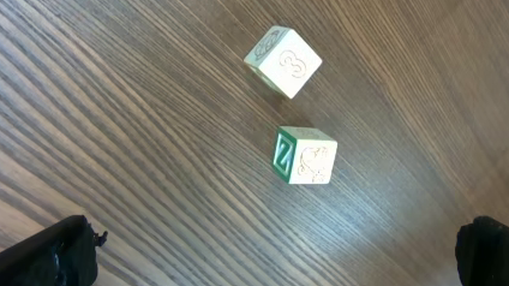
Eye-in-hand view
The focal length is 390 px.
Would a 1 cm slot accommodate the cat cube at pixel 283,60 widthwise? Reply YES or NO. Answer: NO
